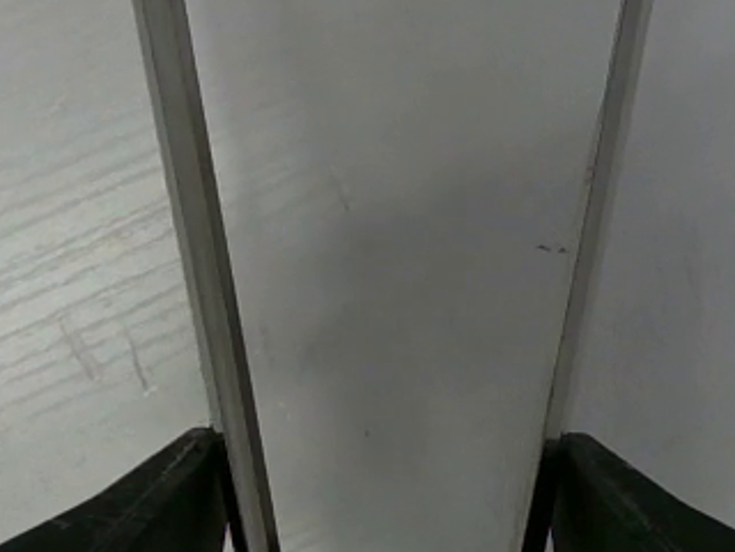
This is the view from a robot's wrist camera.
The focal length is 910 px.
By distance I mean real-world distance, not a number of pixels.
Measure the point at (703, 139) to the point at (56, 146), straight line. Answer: Close to 13 cm.
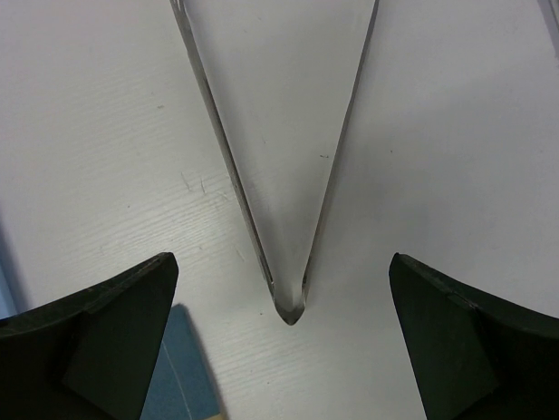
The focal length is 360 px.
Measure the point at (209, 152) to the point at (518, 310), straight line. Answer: Close to 21 cm.
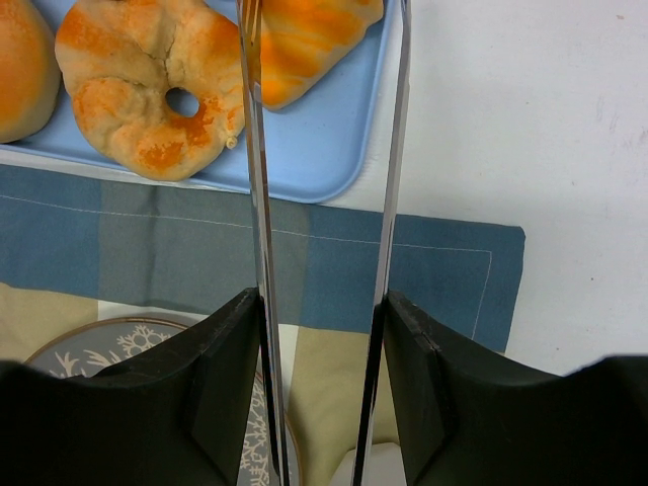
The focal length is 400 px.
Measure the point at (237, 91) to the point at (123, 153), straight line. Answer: Close to 7 cm.
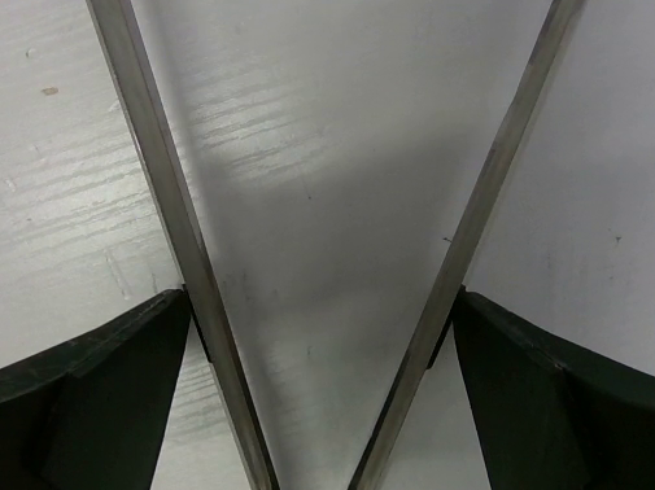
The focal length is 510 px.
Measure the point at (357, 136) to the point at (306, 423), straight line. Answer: Close to 9 cm.
